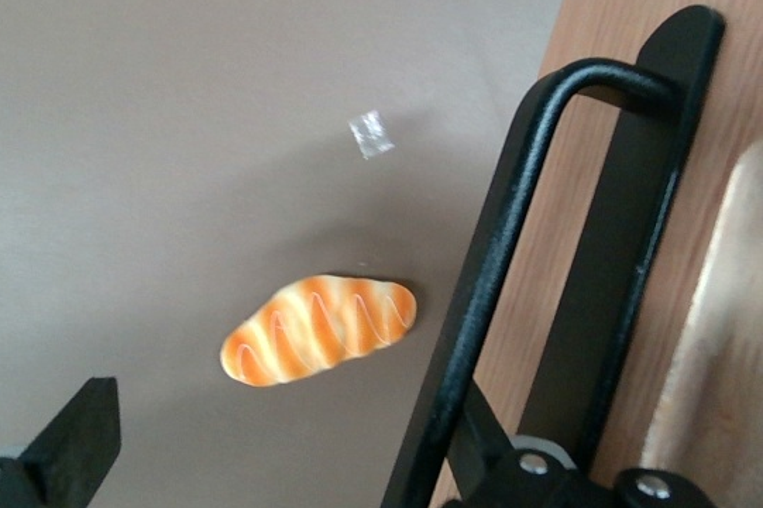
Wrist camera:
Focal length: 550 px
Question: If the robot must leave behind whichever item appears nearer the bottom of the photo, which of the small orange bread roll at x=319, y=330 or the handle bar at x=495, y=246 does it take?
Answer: the handle bar

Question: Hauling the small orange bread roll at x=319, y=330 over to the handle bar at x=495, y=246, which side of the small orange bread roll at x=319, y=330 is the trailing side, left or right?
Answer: left

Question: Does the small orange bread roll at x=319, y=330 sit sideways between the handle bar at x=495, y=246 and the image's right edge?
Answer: no

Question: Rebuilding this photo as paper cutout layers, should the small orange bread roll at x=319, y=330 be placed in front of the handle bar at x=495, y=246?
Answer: no

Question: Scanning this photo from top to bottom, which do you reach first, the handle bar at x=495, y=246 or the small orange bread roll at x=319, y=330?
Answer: the handle bar

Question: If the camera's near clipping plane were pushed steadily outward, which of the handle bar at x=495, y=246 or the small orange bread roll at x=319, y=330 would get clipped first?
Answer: the handle bar

